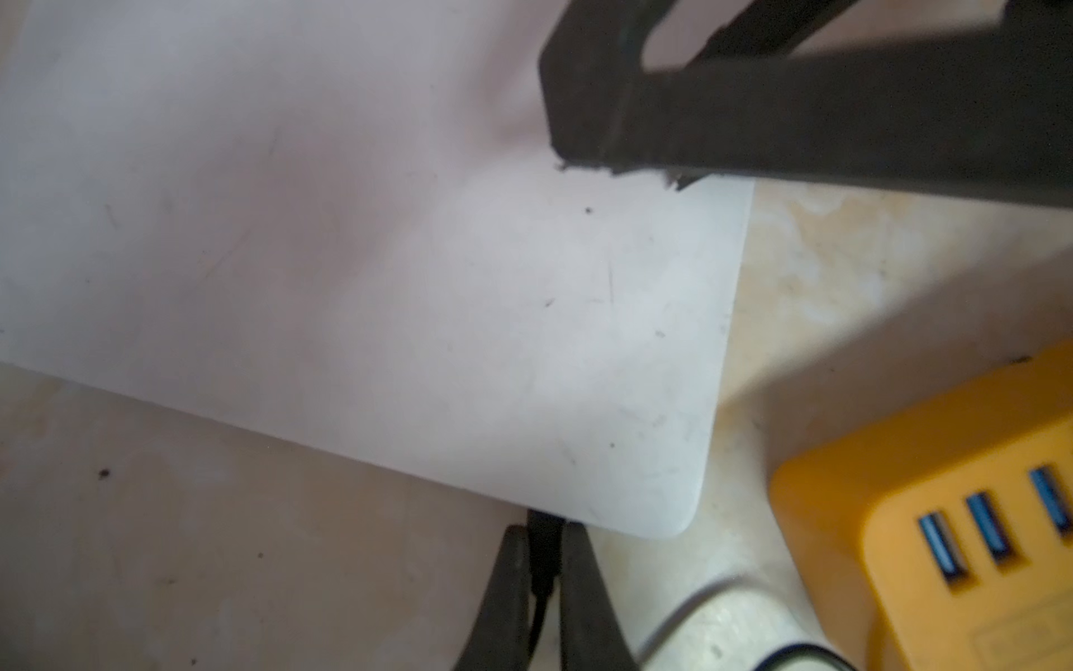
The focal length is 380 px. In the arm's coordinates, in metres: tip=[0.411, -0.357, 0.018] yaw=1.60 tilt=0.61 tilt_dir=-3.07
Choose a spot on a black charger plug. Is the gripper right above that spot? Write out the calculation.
Black charger plug: pixel (546, 552)
Where the gripper would land: (542, 544)
Gap right in the image ≈ 0.001 m
Gap up in the image ≈ 0.000 m
Image right, in the arm's axes = (cos(yaw), sin(yaw)) = (cos(1.60), sin(1.60)) = (-0.029, 1.000)
Image up, in the arm's axes = (-sin(yaw), cos(yaw)) = (-1.000, -0.029)
Move = gap right × image right + gap up × image up = 0.001 × (-0.029, 1.000) + 0.000 × (-1.000, -0.029) = (0.000, 0.001) m
Goal = tip + move = (0.411, -0.357) + (0.000, 0.001) = (0.411, -0.356) m
Distance to move = √(0.000² + 0.001²) = 0.001 m
Lined up (within 0.02 m)? 0.001 < 0.02, so yes
